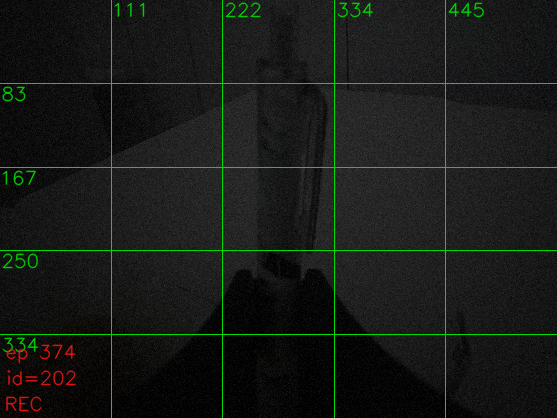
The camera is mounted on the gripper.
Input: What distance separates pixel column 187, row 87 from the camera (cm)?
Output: 128.8 cm
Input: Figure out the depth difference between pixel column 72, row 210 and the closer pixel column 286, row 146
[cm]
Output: 46.9 cm
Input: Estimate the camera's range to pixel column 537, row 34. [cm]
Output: 72.5 cm
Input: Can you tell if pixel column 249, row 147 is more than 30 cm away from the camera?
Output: yes
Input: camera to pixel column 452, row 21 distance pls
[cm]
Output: 78.4 cm
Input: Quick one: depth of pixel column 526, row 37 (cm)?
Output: 73.5 cm
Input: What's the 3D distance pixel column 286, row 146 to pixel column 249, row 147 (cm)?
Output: 59.3 cm
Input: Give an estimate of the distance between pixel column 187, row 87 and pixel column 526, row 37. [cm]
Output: 89.3 cm
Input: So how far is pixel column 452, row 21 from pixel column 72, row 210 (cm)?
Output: 70.9 cm
